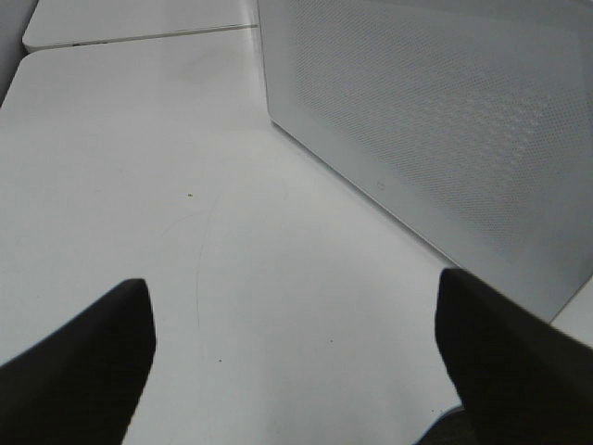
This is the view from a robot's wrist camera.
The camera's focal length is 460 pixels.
Let me know the depth of point (521, 344).
1. 6.5 inches
2. 3.3 inches
Answer: 2.
Between point (558, 144) and point (440, 235), what's closest to the camera?
1. point (558, 144)
2. point (440, 235)
Answer: 1.
I'm wondering how far point (136, 359) is from point (166, 184).
1. 16.2 inches
2. 46.2 inches
3. 78.1 inches
4. 27.3 inches
Answer: 1.
What distance separates point (166, 184) from the camera?
1. 19.8 inches
2. 13.0 inches
3. 46.4 inches
4. 30.3 inches
Answer: 1.
For point (375, 60) and point (136, 359), which is farther from the camera?
1. point (375, 60)
2. point (136, 359)
Answer: 1.
